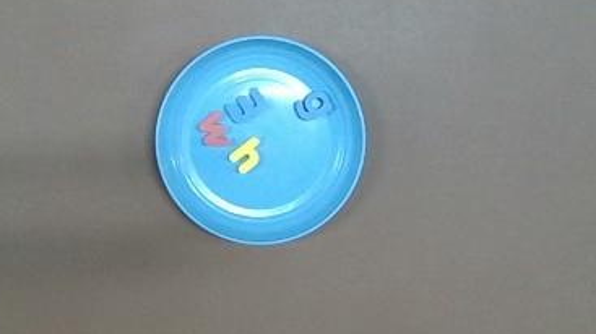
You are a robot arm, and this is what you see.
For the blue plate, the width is 0.196 metres.
